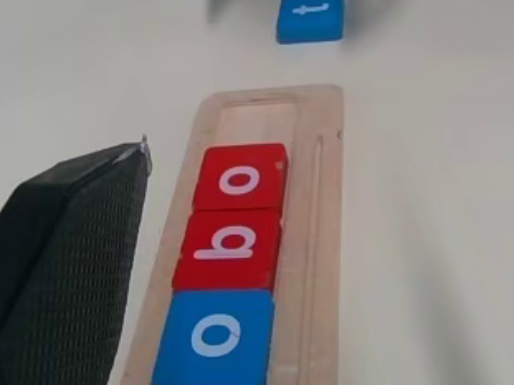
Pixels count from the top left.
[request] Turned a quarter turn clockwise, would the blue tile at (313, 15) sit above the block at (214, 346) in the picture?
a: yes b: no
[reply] b: no
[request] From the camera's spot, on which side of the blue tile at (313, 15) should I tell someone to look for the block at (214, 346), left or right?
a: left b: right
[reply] a: left
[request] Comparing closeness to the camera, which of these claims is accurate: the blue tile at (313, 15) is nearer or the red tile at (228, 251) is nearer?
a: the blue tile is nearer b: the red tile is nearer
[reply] b: the red tile is nearer
